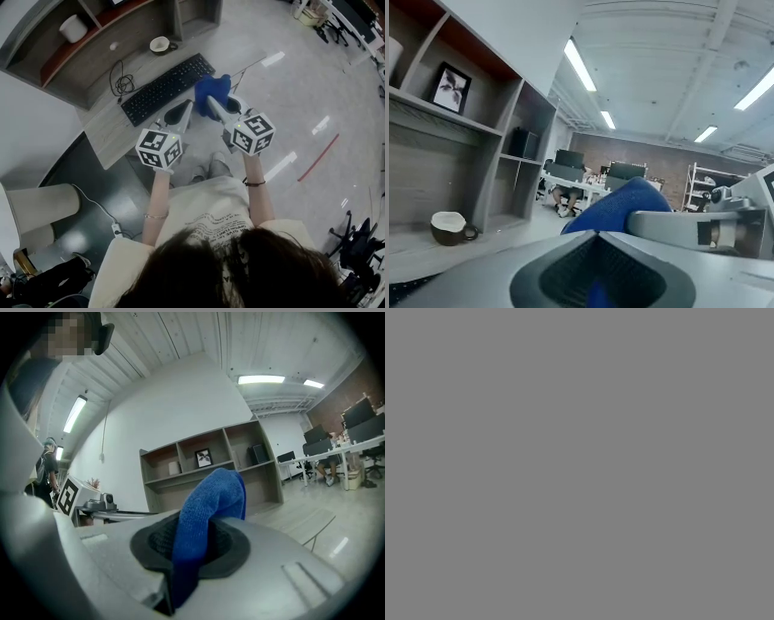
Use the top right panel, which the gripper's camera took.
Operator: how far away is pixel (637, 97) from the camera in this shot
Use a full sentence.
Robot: Pixel (637, 97) is at a depth of 328 cm.
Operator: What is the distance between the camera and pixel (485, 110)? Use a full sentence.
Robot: Pixel (485, 110) has a depth from the camera of 52 cm.
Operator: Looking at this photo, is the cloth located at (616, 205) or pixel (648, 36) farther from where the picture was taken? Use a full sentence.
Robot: Measured from the camera, the farther of the cloth located at (616, 205) and pixel (648, 36) is pixel (648, 36).
